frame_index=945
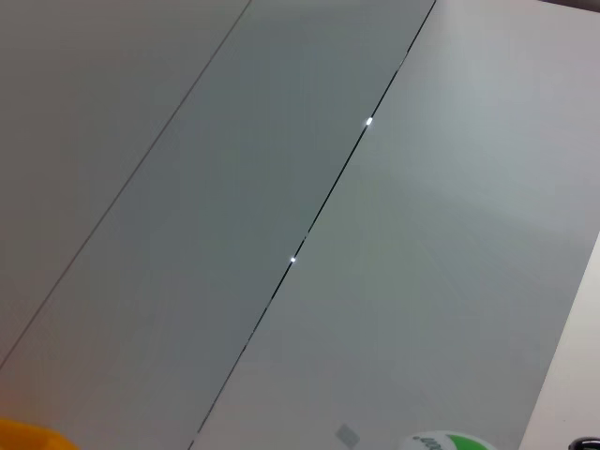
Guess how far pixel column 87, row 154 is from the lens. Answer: Somewhere near 49.1 cm.
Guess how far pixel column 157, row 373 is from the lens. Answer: Roughly 69.1 cm.
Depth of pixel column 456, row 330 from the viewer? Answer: Looks like 80.1 cm.
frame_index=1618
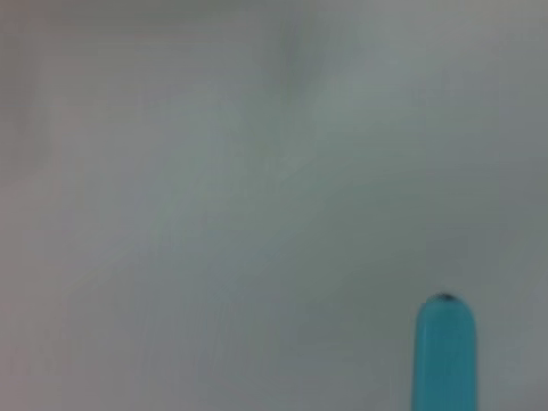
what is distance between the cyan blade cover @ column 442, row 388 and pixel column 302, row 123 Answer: Best guess: 8.1 cm.
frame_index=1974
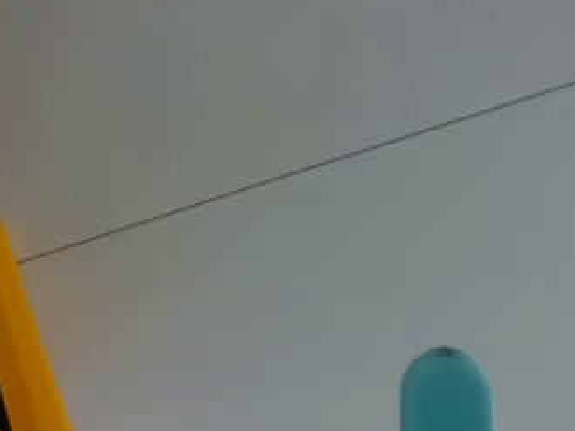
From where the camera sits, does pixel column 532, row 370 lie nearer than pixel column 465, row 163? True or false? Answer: false
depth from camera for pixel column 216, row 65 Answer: 48.3 cm, roughly.
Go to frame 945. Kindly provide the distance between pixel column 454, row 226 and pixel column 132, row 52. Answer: Close to 54.9 cm.
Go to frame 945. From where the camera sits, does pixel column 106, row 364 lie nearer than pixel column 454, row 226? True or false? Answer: true
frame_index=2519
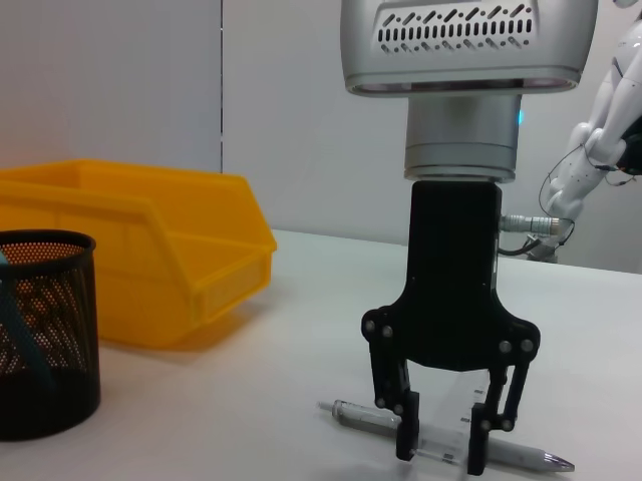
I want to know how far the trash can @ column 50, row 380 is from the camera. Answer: Around 35.3 cm.
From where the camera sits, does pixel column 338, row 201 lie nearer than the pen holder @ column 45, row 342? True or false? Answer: false
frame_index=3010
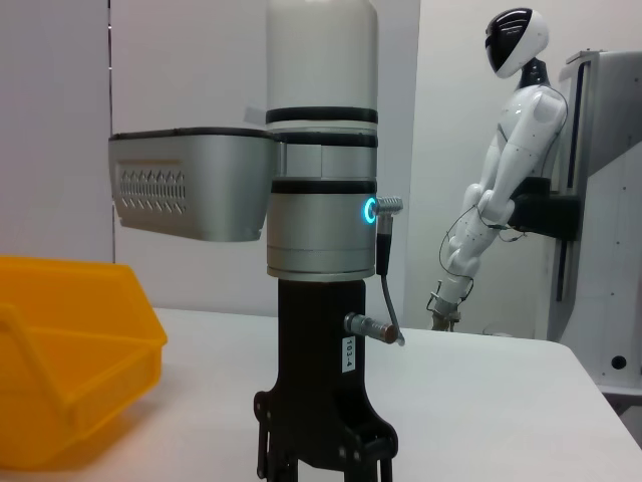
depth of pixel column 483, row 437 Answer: Looks like 49.6 cm.
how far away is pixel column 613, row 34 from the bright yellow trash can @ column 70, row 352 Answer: Around 242.5 cm.
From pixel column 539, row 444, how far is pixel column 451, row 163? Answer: Estimated: 208.7 cm.
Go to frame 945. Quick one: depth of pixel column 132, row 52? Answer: 49.7 cm.
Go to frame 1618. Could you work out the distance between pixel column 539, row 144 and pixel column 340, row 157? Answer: That's roughly 5.2 cm.
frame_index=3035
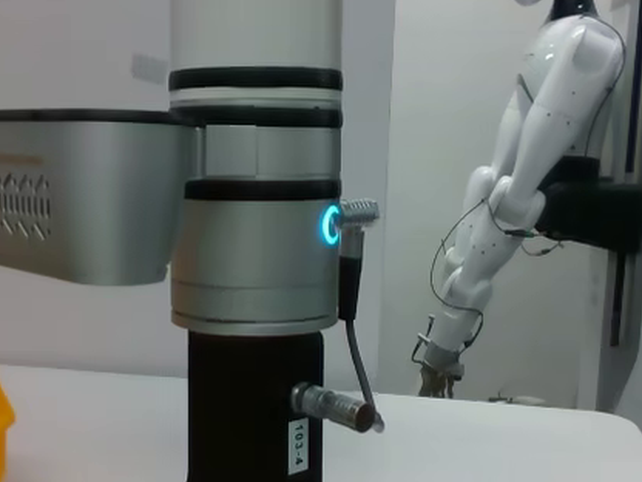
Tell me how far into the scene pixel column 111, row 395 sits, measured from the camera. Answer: It's about 74.7 cm away.
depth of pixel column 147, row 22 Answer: 78.3 cm.
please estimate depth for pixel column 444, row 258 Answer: The depth is 206.7 cm.
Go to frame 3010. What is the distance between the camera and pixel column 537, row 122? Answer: Its depth is about 176.6 cm.
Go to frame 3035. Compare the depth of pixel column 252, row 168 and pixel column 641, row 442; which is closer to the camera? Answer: Closer: pixel column 252, row 168
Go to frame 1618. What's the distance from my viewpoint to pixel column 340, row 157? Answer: 18.7 cm.
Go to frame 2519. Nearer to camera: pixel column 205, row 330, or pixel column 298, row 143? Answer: Pixel column 205, row 330 is in front.
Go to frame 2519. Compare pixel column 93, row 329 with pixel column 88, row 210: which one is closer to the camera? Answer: Looks like pixel column 93, row 329.
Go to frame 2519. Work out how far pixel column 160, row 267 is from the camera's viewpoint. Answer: I'd estimate 44.0 cm.
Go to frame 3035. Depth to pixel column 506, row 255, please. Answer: It's roughly 191.6 cm from the lens.
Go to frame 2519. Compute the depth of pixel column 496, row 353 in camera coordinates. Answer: The camera is 27.7 cm from pixel column 496, row 353.
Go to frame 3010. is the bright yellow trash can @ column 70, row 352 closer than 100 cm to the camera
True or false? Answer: true
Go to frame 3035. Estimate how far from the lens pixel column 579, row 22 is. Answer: About 187.0 cm from the camera.
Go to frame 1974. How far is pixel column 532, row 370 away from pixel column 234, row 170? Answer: Close to 33.7 cm.
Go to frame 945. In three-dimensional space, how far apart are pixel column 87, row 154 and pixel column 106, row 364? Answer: I get 23.7 cm.
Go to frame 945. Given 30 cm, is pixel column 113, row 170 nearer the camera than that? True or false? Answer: false
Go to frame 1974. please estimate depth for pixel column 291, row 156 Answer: Depth: 54.2 cm.
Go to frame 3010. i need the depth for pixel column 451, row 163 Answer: Roughly 248.3 cm.
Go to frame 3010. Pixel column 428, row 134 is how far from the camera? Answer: That's 247.5 cm.
